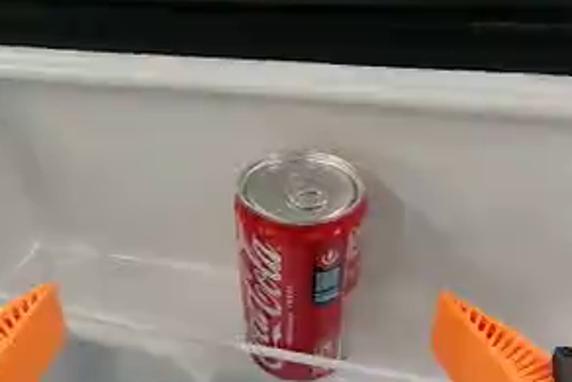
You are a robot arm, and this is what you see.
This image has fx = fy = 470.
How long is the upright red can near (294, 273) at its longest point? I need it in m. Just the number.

0.092

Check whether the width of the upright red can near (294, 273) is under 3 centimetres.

no

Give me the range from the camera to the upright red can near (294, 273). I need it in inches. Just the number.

7.5

